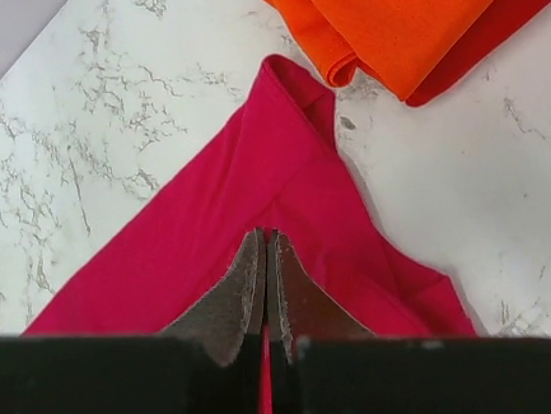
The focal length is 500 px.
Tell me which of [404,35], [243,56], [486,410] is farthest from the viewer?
[243,56]

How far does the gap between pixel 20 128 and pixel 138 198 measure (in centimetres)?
22.2

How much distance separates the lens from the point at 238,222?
32.7 cm

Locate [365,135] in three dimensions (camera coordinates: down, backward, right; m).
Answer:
(-0.043, -0.295, 0.054)

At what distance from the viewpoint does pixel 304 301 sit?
0.309 ft

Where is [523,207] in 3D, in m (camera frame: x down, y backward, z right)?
(0.000, -0.241, 0.121)

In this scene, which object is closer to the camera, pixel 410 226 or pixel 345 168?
pixel 410 226

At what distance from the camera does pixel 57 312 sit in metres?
0.412

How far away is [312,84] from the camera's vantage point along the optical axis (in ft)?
1.044

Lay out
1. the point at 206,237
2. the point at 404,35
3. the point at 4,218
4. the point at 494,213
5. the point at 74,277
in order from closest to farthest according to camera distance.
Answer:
1. the point at 404,35
2. the point at 494,213
3. the point at 206,237
4. the point at 74,277
5. the point at 4,218

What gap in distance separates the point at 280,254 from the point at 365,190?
0.173 metres

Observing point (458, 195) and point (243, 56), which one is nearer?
point (458, 195)

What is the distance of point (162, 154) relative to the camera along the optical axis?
392mm

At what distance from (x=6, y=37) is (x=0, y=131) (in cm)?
10.5

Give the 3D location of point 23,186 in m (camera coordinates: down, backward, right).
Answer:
(-0.021, -0.499, -0.255)

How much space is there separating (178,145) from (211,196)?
0.211 feet

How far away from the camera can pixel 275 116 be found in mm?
324

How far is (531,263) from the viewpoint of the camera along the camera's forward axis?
0.235m

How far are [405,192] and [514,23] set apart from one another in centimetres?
10.0

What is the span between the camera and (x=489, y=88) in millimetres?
259

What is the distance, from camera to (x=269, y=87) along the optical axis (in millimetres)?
329

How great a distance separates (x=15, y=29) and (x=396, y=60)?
1.585 ft

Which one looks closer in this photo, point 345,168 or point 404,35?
point 404,35
